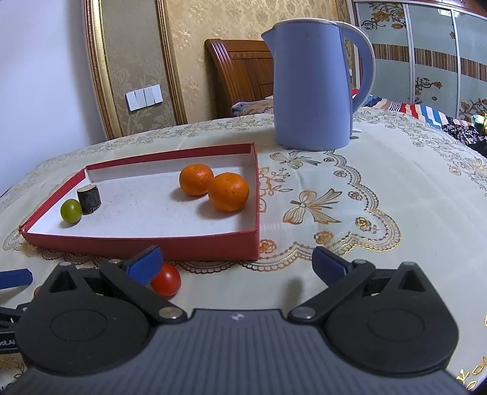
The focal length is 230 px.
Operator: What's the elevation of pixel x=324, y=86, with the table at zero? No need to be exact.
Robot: 0.11 m
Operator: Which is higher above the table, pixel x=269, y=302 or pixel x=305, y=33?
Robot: pixel x=305, y=33
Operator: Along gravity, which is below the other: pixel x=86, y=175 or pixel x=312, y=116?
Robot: pixel x=86, y=175
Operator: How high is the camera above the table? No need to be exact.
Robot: 0.15 m
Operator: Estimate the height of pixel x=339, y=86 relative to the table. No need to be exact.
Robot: 0.11 m
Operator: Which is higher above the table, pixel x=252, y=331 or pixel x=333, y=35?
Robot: pixel x=333, y=35
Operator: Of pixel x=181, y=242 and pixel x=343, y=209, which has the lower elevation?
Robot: pixel x=343, y=209
